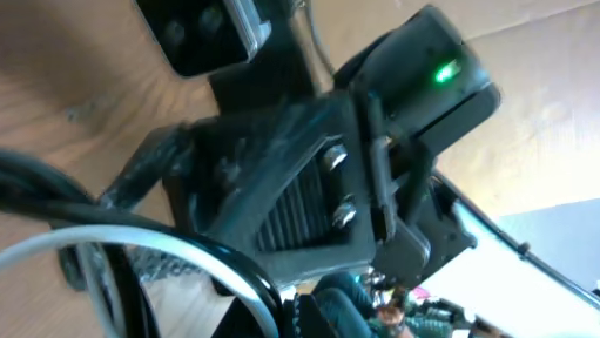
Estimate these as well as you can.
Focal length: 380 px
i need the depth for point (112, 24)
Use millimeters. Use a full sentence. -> The distance from the camera to point (112, 24) is 458 mm.
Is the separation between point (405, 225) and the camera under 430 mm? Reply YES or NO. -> YES
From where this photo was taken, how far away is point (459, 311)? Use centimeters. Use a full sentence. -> The range from the camera to point (459, 311) is 27.8 cm.
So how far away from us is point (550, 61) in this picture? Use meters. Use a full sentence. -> Measured from the camera, point (550, 61) is 0.786 m away.
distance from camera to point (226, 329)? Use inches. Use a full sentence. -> Along the camera's viewing axis, point (226, 329) is 2.8 in out.
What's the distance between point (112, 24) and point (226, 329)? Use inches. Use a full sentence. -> The direct distance between point (112, 24) and point (226, 329) works out to 19.3 in.
